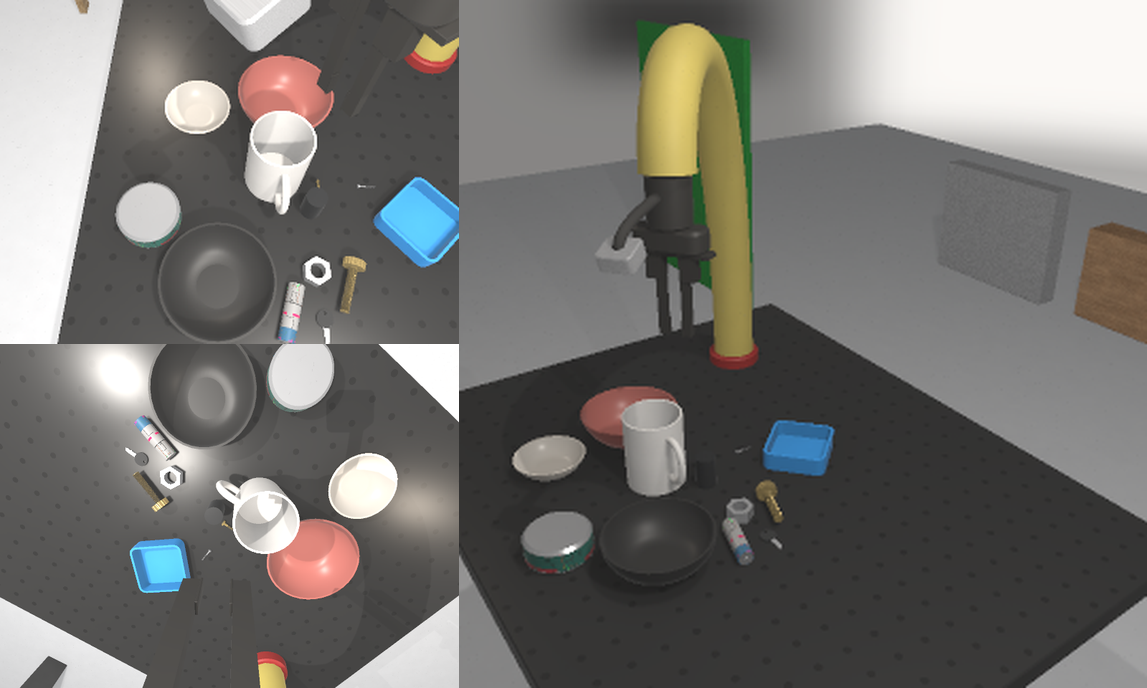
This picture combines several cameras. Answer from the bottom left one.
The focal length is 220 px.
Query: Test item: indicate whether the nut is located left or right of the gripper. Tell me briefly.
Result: From what I can see, left.
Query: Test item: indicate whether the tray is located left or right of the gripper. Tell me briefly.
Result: From what I can see, left.
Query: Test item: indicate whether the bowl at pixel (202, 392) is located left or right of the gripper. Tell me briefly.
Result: From what I can see, left.
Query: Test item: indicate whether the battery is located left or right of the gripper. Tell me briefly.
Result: From what I can see, left.
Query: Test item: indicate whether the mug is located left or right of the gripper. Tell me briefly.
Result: From what I can see, right.
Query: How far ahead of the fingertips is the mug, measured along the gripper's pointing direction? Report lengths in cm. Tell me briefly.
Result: 23.5 centimeters in the pointing direction.
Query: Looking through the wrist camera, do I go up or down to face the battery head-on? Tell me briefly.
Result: Up from the camera's view.
